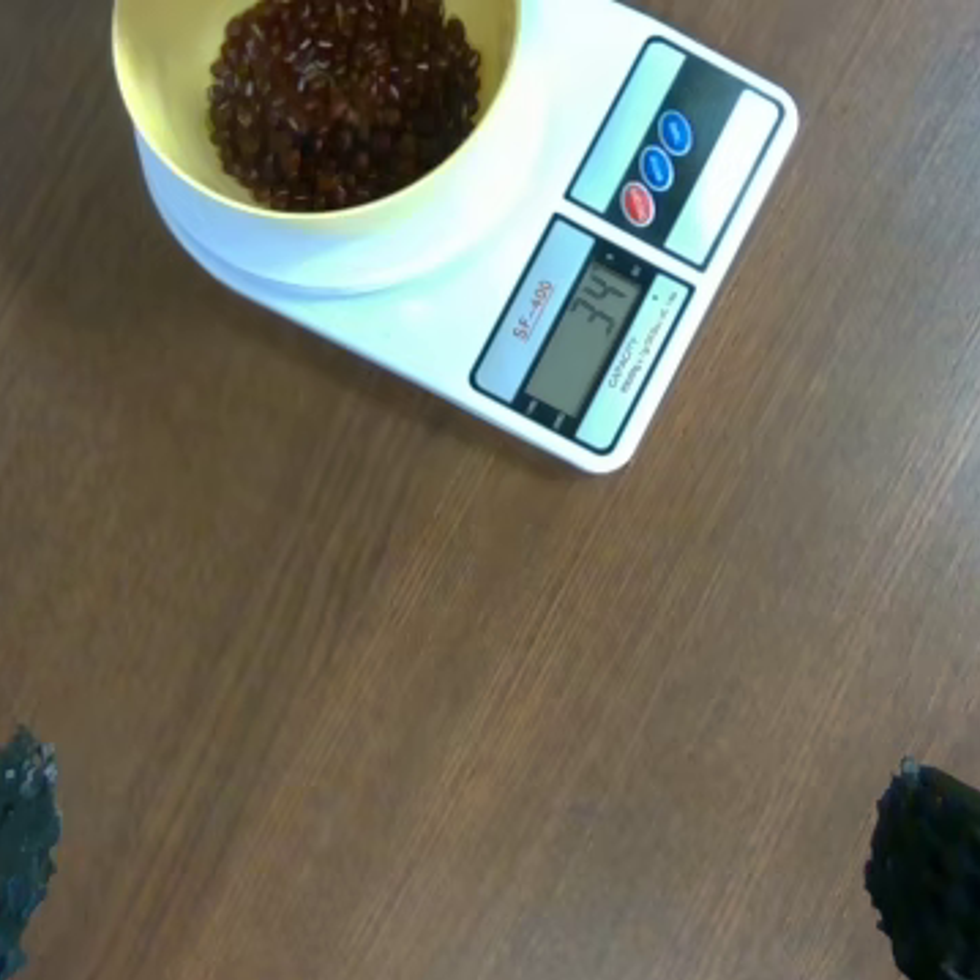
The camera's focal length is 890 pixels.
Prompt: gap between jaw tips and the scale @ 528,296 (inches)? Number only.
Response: 9.2

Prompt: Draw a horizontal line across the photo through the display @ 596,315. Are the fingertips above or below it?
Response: Below

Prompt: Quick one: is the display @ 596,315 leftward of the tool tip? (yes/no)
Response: No

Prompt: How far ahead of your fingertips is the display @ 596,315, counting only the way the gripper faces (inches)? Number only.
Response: 9.1

